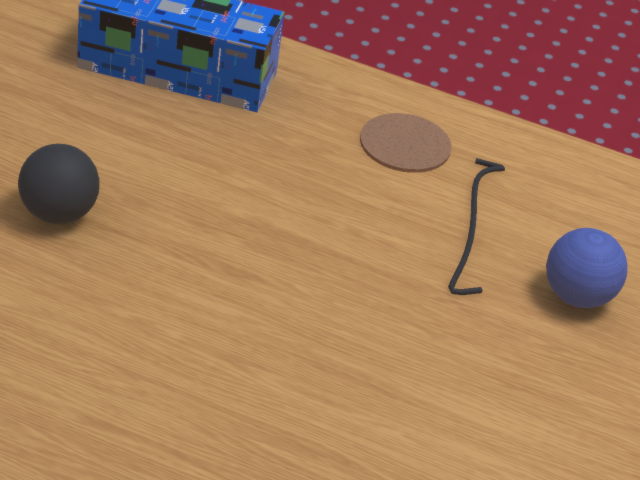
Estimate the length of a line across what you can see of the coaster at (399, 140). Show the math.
Actual size ≈ 8.5 cm
Opposite edges: (361, 131), (449, 153)
Size in pixels = √((449 − 361)² + (153 − 131)²) = 91 px
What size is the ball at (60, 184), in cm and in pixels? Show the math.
Actual size ≈ 6.5 cm
Opposite edges: (18, 184), (99, 184)
Size in pixels = 99 − 18 = 81 px
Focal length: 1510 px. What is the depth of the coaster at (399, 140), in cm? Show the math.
Distance from the camera = focal length × actual size / size in pixels = 1510 × 8.5 / 91 = 141.0 cm
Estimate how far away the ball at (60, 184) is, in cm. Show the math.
Distance from the camera = focal length × actual size / size in pixels = 1510 × 6.5 / 81 = 121.2 cm
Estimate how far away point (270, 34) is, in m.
1.39
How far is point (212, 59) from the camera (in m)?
1.39
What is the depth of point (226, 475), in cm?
108.1
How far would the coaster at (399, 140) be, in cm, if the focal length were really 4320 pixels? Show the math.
Distance from the camera = focal length × actual size / size in pixels = 4320 × 8.5 / 91 = 403.5 cm
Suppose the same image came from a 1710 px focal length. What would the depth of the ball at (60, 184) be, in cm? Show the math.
Distance from the camera = focal length × actual size / size in pixels = 1710 × 6.5 / 81 = 137.2 cm
